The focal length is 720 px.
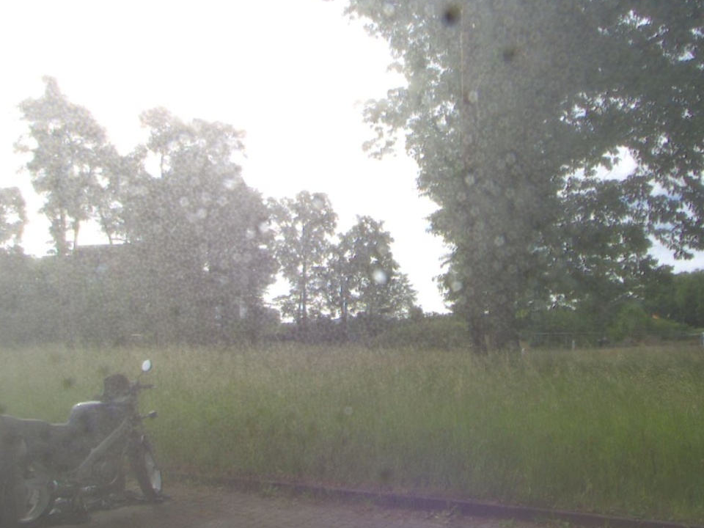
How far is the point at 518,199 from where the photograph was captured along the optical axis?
70.5ft

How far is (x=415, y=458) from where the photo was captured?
23.0 ft

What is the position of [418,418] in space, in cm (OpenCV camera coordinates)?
(70, 158, 755)

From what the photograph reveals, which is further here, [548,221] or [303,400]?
[548,221]

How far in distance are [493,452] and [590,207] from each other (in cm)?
2325

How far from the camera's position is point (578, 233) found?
1008 inches

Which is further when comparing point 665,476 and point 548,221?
point 548,221

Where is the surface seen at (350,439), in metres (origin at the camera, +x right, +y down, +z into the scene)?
(-0.02, 1.77, 7.41)

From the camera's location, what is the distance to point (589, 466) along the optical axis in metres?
6.35

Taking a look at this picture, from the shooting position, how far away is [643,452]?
632 cm

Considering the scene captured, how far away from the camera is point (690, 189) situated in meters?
25.2

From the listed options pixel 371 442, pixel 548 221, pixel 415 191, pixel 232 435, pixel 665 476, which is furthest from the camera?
pixel 415 191

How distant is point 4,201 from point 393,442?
77931 millimetres

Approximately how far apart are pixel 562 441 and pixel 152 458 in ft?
13.2

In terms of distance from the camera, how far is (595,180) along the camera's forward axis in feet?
100

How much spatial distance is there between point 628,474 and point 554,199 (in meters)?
20.1

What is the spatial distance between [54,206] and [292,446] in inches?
2178

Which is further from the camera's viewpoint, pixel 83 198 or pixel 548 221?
pixel 83 198

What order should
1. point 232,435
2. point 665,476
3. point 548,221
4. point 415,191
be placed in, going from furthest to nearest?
point 415,191, point 548,221, point 232,435, point 665,476

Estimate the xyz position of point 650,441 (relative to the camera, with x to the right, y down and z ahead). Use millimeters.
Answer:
(2728, 1563, 6580)

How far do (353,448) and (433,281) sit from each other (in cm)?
2167

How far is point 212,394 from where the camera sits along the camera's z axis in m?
8.47

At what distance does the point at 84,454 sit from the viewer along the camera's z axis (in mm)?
5838
